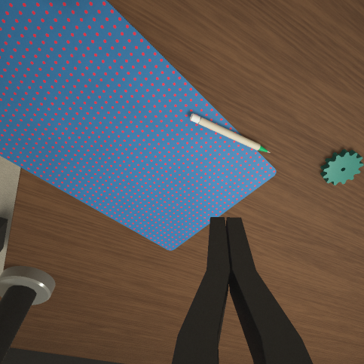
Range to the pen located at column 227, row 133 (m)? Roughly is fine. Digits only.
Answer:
0.26
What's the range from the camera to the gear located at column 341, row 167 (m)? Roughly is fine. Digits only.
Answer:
0.29
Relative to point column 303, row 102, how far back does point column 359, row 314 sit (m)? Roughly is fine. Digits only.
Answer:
0.29
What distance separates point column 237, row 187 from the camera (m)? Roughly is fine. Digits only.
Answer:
0.32
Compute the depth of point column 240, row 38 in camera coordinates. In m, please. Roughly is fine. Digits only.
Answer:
0.22
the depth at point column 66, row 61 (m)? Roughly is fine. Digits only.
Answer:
0.23
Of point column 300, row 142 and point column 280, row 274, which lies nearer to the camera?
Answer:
point column 300, row 142
